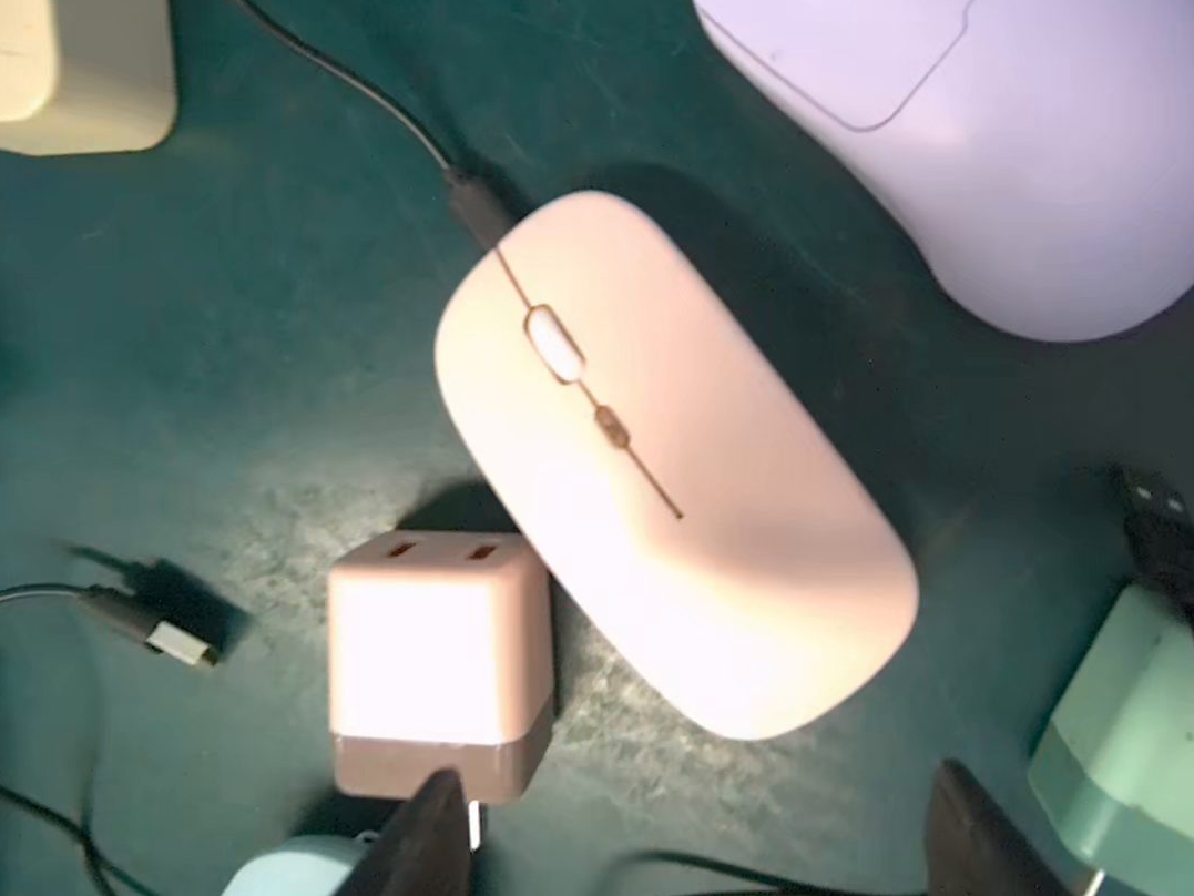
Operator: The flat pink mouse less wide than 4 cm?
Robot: no
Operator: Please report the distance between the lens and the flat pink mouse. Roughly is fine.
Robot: 14 cm
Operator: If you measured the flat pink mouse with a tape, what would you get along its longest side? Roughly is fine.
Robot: 11 cm
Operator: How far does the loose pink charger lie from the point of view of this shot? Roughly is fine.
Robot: 14 cm
